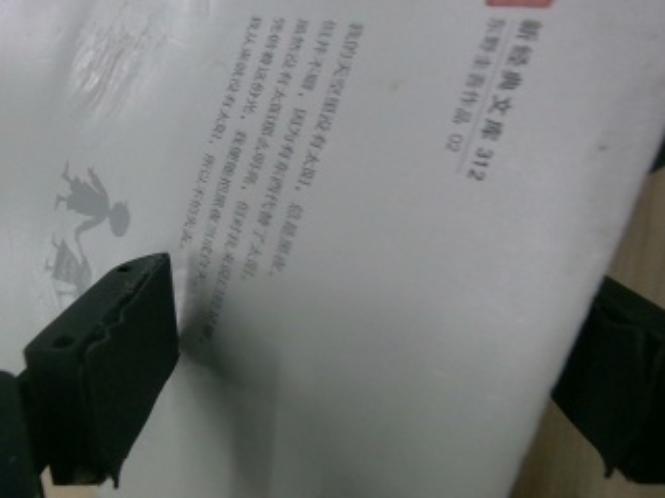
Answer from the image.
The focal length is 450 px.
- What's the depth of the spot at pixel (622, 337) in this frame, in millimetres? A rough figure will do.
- Approximately 67 mm
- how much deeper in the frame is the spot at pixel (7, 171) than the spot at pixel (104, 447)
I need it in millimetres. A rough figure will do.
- Approximately 93 mm
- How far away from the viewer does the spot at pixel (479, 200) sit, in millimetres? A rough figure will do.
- Approximately 67 mm
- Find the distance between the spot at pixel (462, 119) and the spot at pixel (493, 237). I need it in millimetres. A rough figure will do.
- Approximately 19 mm
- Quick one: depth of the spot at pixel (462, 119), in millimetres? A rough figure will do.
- Approximately 69 mm
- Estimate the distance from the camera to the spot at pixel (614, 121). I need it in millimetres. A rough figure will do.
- Approximately 63 mm
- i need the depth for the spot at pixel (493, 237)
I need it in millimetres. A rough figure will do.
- Approximately 66 mm
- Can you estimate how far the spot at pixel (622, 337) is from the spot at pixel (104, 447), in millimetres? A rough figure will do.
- Approximately 75 mm
